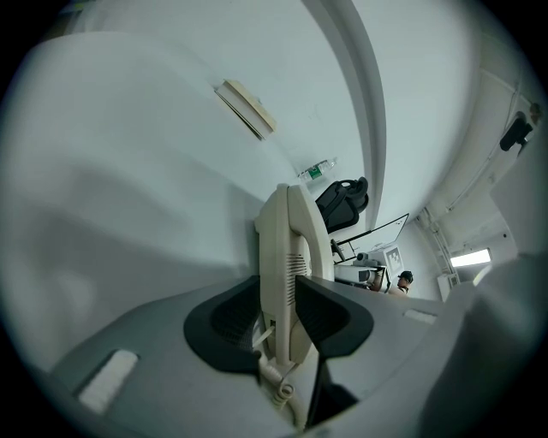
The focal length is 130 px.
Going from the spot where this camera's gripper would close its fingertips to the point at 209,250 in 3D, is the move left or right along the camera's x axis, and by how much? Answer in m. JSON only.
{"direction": "left", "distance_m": 0.066}

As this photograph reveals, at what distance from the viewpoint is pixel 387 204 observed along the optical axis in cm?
127.0

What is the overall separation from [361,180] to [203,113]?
72.2cm

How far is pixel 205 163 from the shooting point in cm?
13.6

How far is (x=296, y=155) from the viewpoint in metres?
0.803

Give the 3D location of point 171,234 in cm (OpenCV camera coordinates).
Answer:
(-7.5, 1.3, 7.8)

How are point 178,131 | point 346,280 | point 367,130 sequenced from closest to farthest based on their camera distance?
point 178,131 < point 346,280 < point 367,130

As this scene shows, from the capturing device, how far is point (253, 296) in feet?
0.271

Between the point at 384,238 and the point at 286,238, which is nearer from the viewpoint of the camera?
the point at 286,238

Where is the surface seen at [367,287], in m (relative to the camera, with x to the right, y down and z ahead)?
(0.199, 0.152, 0.224)

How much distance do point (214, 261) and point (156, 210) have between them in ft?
0.204

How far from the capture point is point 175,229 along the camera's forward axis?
8.2cm

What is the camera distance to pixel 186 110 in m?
0.128

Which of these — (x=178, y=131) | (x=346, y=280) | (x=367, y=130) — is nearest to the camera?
(x=178, y=131)

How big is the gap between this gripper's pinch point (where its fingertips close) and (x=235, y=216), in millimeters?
89

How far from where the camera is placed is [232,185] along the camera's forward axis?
0.168 meters

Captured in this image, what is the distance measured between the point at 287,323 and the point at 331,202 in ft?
1.931

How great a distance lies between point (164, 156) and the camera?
3.49 inches

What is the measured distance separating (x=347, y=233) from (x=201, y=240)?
2117 mm

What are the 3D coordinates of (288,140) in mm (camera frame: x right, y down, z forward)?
(76, -467, 715)

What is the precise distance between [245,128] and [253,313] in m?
0.387

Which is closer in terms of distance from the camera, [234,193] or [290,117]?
[234,193]

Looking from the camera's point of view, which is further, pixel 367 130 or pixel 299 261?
pixel 367 130

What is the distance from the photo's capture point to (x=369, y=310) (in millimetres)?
43

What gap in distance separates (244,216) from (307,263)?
9.8 centimetres

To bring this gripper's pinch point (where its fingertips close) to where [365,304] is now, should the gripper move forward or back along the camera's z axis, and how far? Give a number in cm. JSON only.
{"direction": "back", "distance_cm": 6.2}

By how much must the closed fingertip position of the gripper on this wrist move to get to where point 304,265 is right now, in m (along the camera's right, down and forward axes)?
(0.019, -0.009, 0.004)
